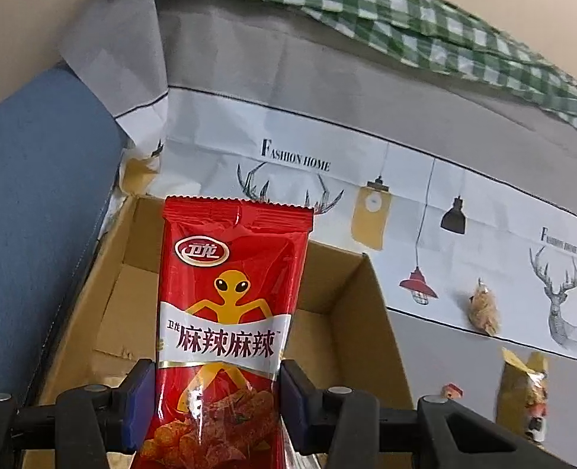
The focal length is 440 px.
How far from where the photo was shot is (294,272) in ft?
0.495

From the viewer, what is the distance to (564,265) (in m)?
0.804

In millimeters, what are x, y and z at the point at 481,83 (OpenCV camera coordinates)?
(356, -273, 712)

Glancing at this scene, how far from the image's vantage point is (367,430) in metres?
0.081

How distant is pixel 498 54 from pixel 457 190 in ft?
0.898

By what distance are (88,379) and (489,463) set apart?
364mm

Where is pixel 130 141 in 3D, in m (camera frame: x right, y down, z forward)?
(-0.207, -0.127, 0.555)

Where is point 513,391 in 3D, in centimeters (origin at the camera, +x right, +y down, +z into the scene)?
(11.6, 7.5, 19.2)

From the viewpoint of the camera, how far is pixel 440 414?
3.50 inches

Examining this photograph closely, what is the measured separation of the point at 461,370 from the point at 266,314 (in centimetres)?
54.0

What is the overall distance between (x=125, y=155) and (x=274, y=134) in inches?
9.38

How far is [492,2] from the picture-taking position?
0.758 metres

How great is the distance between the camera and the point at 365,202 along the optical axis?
74.0 cm

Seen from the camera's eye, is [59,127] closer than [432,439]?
No

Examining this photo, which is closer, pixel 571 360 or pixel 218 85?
pixel 218 85

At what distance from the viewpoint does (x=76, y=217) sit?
1.294 feet

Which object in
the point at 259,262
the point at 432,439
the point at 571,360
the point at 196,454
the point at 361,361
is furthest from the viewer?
the point at 571,360

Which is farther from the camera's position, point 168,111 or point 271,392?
point 168,111

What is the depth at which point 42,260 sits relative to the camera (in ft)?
1.052

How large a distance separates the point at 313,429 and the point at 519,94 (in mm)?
832

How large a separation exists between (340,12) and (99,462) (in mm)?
691

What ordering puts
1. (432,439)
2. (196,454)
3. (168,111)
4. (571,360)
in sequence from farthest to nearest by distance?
(571,360)
(168,111)
(196,454)
(432,439)

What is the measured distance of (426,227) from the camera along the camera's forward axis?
753 millimetres
